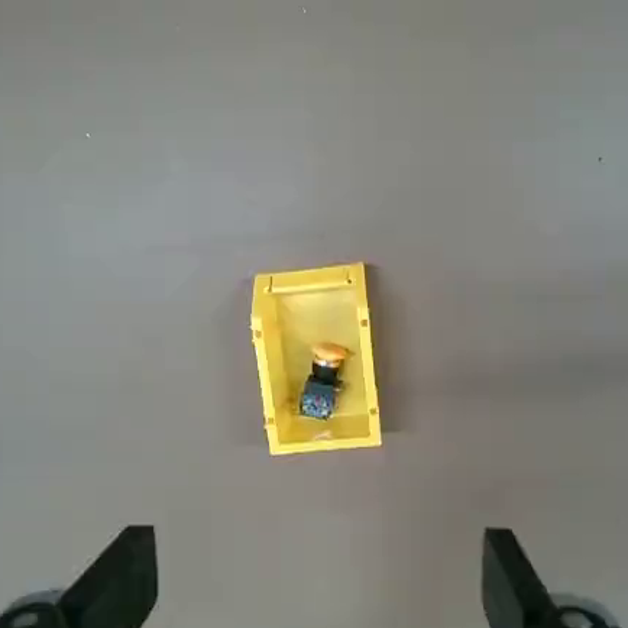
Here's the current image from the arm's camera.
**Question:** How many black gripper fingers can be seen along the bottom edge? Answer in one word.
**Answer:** Two

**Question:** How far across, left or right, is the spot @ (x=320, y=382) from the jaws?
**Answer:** left 1.3 inches

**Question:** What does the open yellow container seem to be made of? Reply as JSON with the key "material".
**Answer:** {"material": "plastic"}

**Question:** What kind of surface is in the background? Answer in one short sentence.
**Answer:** It is a plain, smooth grey surface.

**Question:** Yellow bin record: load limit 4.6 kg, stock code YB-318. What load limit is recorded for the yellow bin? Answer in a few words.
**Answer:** 4.6 kg

